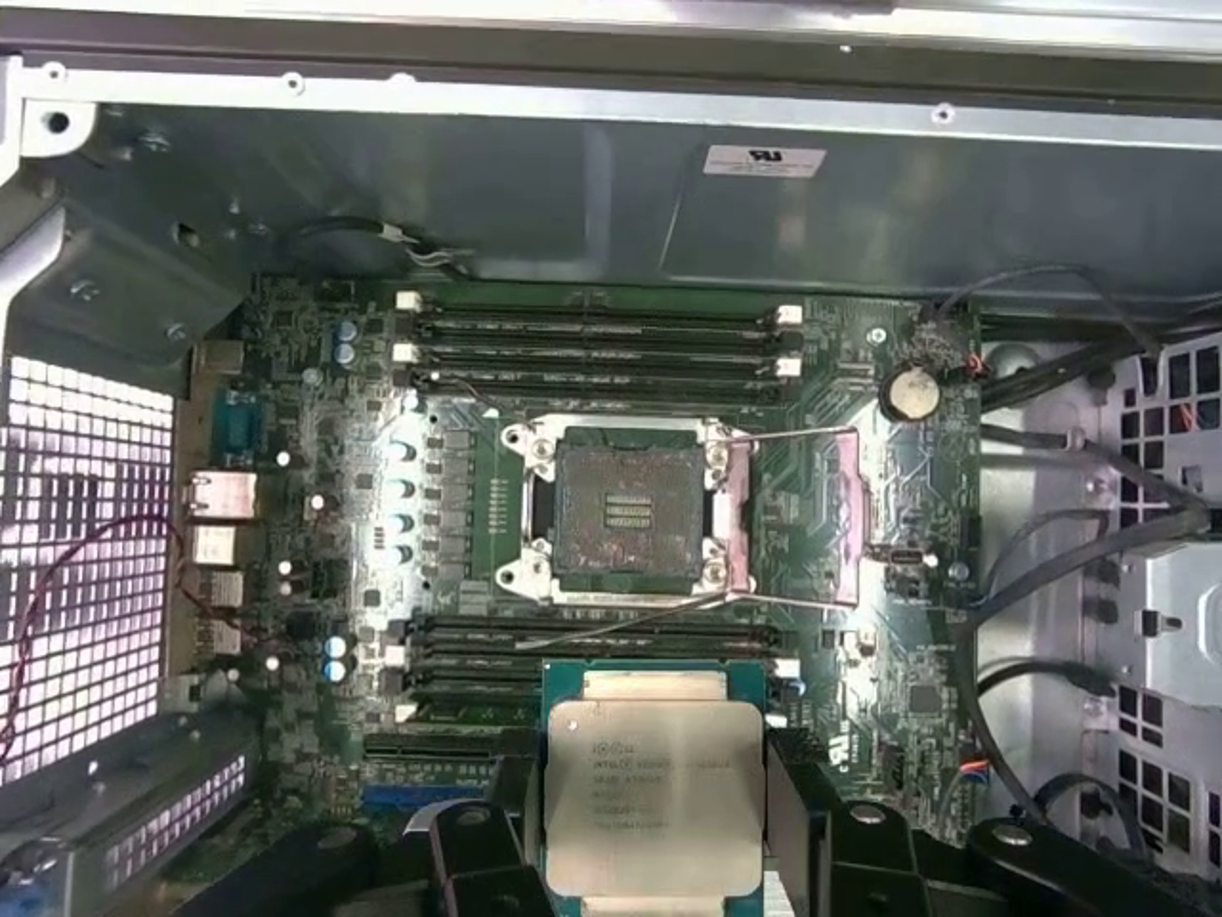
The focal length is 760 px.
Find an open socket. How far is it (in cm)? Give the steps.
Pixel: (623, 511)
Edges: (524, 508), (741, 514)
Size in pixels = sqrt((741 - 524)^2 + (514 - 508)^2) = 217 px
Actual size ≈ 8.6 cm
Depth = focal length * actual size / size in pixels = 760 * 8.6 / 217 = 30.1 cm
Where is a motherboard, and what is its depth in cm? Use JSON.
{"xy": [917, 709], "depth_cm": 30.4}
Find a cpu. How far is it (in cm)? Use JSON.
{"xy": [652, 793], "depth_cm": 14.4}
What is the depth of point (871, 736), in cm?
30.3
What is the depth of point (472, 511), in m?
0.30
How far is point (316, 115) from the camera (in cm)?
16.4
